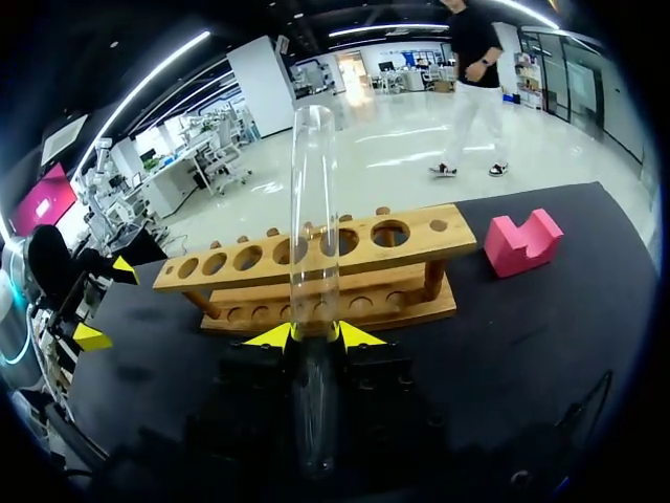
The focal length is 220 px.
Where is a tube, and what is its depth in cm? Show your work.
Position in the image: (315, 233)
Edges: (290, 292), (338, 292)
Span in pixels = 338 − 290 = 48 px
True span ≈ 2.3 cm
Distance = focal length × true span / span in pixels = 220 × 2.3 / 48 = 10.5 cm
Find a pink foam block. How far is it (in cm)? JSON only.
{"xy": [508, 256], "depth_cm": 13.6}
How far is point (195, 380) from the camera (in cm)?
16.2
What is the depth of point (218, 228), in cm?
210.6
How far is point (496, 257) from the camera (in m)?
0.154
